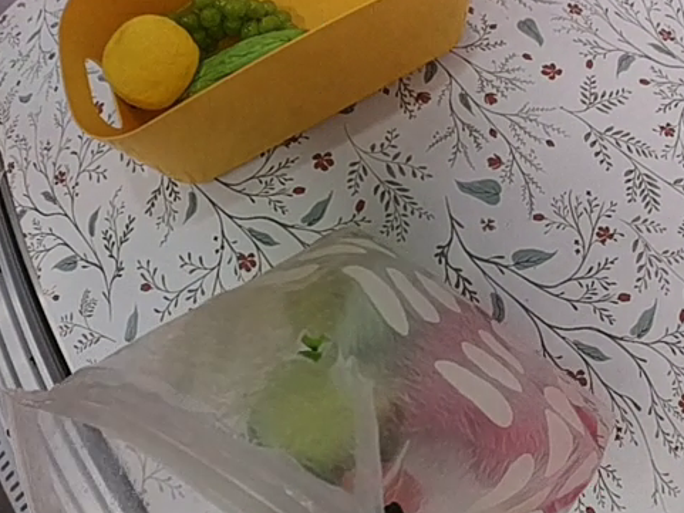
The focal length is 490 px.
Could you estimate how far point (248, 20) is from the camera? Roughly 38.6 centimetres.
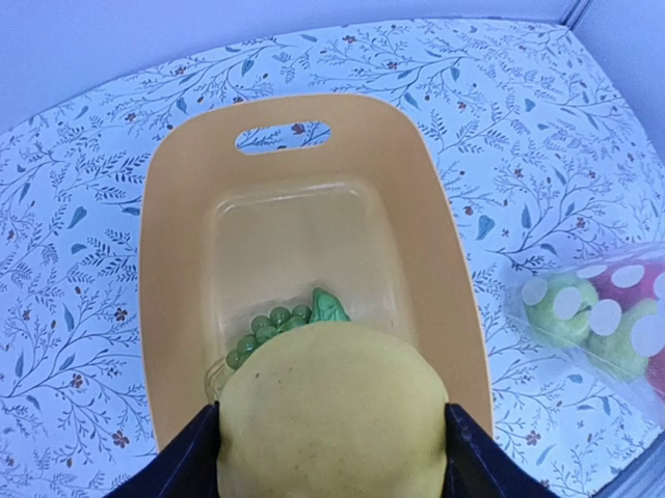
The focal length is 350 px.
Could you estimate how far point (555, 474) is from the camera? Roughly 27.2 centimetres.
